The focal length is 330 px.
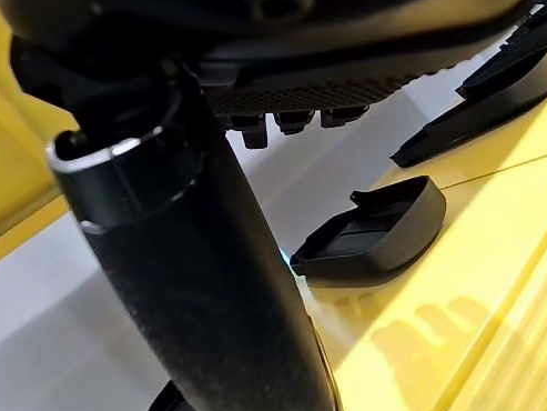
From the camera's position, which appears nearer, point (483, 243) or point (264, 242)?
point (264, 242)

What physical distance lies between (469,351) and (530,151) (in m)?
0.26

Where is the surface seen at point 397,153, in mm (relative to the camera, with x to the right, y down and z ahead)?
(241, -102, 671)

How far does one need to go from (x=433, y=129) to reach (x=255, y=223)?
601 mm

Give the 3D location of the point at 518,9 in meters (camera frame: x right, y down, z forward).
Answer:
(0.043, -0.034, 0.060)

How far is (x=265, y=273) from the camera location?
0.207 feet

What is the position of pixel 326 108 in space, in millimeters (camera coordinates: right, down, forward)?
(13, -24, 83)

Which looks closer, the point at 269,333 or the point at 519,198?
the point at 269,333

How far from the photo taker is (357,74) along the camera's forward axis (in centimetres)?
6.4

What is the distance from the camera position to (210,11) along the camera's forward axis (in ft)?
0.15

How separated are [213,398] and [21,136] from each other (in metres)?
0.35

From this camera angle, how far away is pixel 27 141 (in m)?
0.32

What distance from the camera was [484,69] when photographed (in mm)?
713

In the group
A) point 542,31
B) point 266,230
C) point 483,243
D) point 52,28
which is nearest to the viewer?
point 52,28

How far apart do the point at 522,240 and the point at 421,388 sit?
0.448ft

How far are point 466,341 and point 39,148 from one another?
1.362ft

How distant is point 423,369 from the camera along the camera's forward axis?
224 millimetres

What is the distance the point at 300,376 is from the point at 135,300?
41mm

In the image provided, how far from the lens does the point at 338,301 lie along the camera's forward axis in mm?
381

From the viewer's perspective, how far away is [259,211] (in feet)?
0.21

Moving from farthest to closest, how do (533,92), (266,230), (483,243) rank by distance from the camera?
1. (533,92)
2. (483,243)
3. (266,230)

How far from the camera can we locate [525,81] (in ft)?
1.48

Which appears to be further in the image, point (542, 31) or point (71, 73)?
point (542, 31)
